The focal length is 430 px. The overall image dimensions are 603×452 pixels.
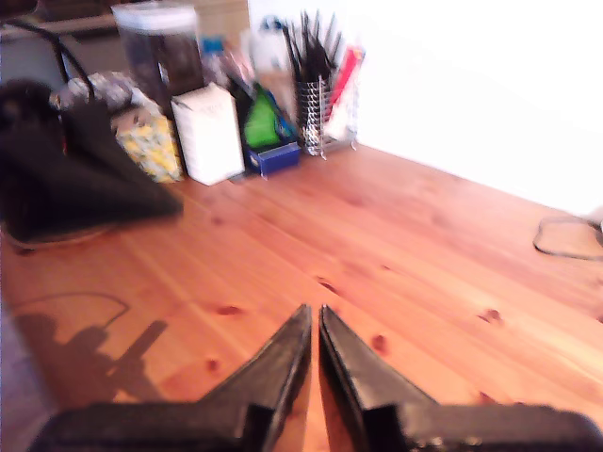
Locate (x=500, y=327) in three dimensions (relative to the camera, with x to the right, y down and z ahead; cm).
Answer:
(22.8, 12.0, 50.8)

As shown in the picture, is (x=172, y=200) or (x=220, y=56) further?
(x=220, y=56)

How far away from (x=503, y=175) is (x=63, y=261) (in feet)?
2.457

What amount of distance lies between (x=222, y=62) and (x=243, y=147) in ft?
0.610

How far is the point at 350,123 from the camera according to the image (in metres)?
0.983

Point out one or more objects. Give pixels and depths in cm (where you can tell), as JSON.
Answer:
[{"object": "white box", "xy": [208, 132], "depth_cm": 82.2}, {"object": "wire utensil holder", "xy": [321, 117]}, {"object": "yellow patterned pack", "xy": [152, 141], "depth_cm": 83.3}, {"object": "small blue box", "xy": [275, 157], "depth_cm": 87.5}]

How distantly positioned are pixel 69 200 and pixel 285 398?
193mm

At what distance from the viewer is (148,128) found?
81.9cm

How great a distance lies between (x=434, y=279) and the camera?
1.913ft

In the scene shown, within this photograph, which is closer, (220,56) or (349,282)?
(349,282)

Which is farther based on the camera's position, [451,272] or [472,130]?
[472,130]

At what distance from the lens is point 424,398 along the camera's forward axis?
8.1 cm

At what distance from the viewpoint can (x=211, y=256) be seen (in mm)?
643

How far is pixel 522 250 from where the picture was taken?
0.635 metres

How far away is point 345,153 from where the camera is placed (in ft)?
3.157

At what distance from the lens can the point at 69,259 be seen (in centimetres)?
64.9

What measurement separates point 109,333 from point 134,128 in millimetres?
438

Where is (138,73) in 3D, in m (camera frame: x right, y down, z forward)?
(-0.338, -0.306, 0.866)
